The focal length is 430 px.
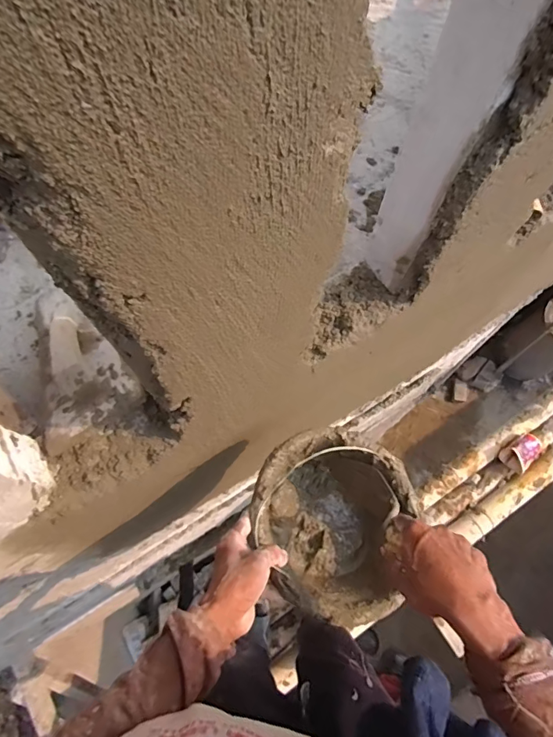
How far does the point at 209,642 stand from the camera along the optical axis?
44.9 centimetres

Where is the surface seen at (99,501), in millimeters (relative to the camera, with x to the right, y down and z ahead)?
(-225, 169, 547)

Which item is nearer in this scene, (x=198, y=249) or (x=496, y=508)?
(x=198, y=249)

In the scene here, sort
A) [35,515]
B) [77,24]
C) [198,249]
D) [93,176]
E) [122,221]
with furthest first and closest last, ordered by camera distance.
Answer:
[35,515], [198,249], [122,221], [93,176], [77,24]

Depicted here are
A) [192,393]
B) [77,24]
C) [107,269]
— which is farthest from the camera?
[192,393]

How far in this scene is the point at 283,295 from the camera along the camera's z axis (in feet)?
1.190

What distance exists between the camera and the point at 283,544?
69.0 cm

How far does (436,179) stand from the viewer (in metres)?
0.433

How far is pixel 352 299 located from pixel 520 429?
1.180m

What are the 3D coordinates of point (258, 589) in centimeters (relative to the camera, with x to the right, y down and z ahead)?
(-2.1, 25.6, 49.7)

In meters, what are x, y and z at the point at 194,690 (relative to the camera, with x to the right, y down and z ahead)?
(-0.083, 0.328, 0.438)

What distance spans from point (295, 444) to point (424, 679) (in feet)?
1.229

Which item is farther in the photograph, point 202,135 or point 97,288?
point 97,288

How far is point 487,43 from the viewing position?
12.58 inches

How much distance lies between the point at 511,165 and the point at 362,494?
0.527m

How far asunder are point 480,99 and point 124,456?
520 mm

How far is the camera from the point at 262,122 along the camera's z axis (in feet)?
0.650

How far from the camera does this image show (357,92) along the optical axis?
22.8cm

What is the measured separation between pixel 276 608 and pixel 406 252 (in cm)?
116.4

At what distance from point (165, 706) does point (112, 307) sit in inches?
15.69

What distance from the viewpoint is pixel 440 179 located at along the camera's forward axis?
429mm

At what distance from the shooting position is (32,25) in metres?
0.123

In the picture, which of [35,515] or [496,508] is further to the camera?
[496,508]
